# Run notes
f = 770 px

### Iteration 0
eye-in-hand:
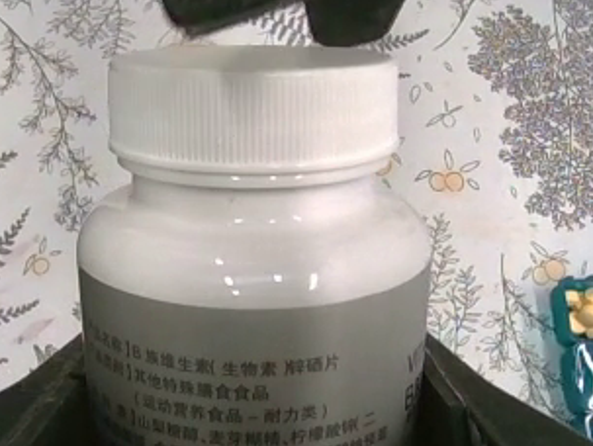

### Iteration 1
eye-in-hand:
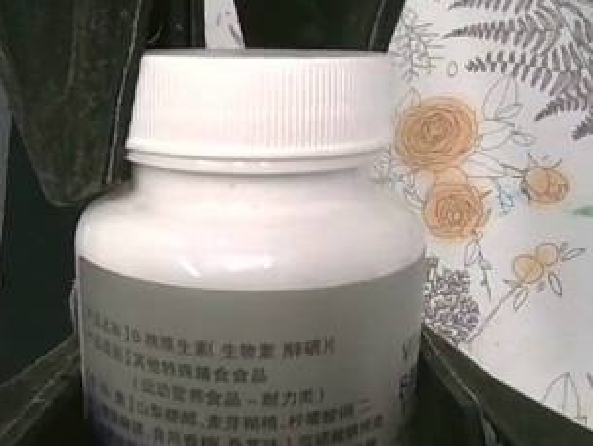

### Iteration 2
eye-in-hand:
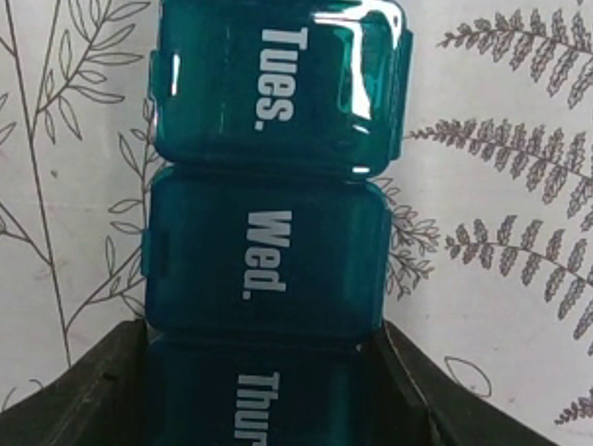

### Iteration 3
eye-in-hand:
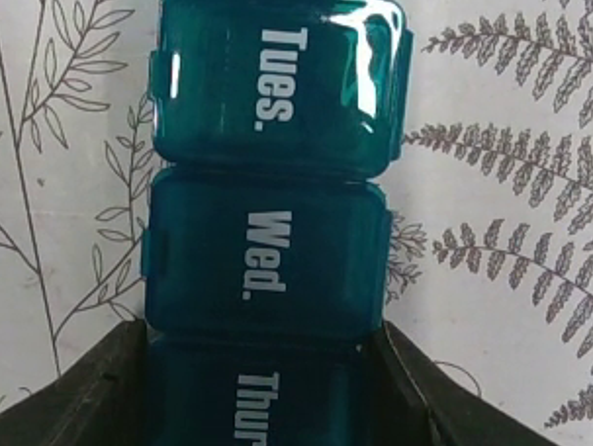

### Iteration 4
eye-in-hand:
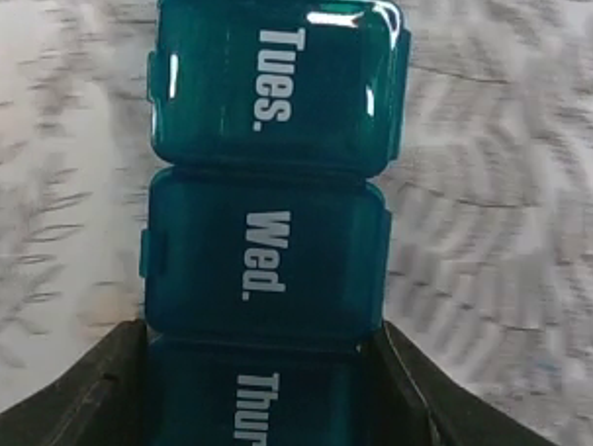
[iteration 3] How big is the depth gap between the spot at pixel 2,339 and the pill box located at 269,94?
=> My estimate is 0.029 m.
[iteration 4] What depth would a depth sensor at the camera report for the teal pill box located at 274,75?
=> That's 0.120 m.
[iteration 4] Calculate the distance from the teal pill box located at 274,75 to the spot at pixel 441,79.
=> The distance is about 0.040 m.
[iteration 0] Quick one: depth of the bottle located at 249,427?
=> The bottle located at 249,427 sits about 0.093 m away.
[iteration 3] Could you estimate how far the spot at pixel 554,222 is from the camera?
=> Depth: 0.152 m.
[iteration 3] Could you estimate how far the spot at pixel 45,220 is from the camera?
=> The spot at pixel 45,220 sits about 0.146 m away.
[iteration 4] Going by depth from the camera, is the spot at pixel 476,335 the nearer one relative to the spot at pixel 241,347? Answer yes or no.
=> No.
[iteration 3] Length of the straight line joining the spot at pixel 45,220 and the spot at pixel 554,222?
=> It comes to 0.099 m.
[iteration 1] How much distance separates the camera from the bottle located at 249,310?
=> Around 0.090 m.
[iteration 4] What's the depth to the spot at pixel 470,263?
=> Its depth is about 0.152 m.
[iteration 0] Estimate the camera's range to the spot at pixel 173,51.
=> It's 0.104 m away.
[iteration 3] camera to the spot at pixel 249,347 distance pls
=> I'd say 0.128 m.
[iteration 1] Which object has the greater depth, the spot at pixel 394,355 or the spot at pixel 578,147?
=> The spot at pixel 578,147 is more distant.
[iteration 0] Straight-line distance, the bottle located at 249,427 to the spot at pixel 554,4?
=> Around 0.365 m.
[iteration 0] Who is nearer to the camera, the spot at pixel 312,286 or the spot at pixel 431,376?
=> Closer: the spot at pixel 312,286
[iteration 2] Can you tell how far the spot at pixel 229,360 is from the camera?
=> I'd estimate 0.128 m.
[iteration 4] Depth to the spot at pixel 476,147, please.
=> 0.148 m.
